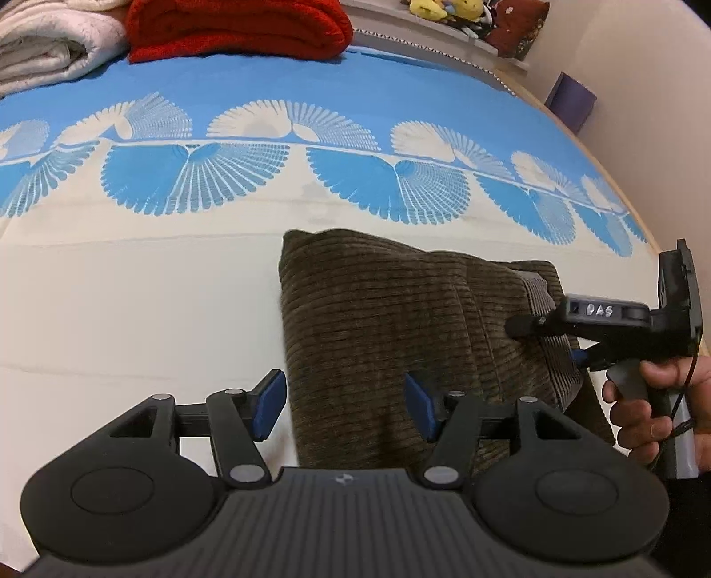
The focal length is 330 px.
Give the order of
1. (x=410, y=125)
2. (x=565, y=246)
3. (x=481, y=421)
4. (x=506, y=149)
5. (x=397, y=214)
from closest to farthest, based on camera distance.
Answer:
1. (x=481, y=421)
2. (x=397, y=214)
3. (x=565, y=246)
4. (x=410, y=125)
5. (x=506, y=149)

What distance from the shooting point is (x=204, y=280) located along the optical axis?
29.0cm

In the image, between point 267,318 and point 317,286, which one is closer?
point 317,286

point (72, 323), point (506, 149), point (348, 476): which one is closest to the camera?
point (348, 476)

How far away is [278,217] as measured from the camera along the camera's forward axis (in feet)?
1.19

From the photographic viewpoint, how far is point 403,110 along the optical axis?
61.2cm

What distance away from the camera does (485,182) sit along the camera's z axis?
53.1 cm

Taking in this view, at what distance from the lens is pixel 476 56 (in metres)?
1.10

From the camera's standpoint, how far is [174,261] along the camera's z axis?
29.3 cm

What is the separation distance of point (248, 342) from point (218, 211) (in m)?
0.17

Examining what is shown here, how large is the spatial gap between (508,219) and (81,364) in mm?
597

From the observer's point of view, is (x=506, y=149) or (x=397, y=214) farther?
(x=506, y=149)

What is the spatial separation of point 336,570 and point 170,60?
90.7 cm

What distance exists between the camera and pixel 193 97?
0.47 meters

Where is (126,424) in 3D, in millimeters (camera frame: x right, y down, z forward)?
(-63, 35, 72)

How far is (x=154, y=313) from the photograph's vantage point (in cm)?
25.7

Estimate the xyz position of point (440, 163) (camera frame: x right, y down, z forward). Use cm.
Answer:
(15.7, -23.5, 52.1)

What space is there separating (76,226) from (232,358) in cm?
25.4

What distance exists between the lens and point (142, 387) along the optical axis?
0.722ft

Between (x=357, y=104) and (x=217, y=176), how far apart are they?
360 mm

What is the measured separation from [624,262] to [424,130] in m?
0.54

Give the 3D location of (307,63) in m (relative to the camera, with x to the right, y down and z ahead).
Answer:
(-0.105, -0.585, 0.661)

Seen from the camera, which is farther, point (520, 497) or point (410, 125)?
point (410, 125)
